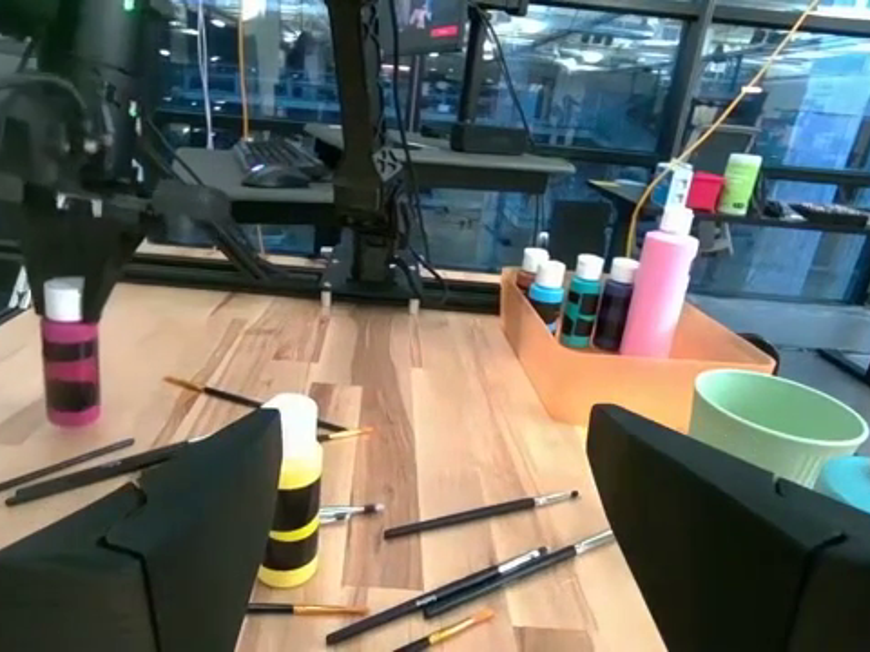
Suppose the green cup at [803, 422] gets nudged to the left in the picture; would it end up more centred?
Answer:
yes
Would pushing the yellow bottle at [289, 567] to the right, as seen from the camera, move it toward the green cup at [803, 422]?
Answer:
yes
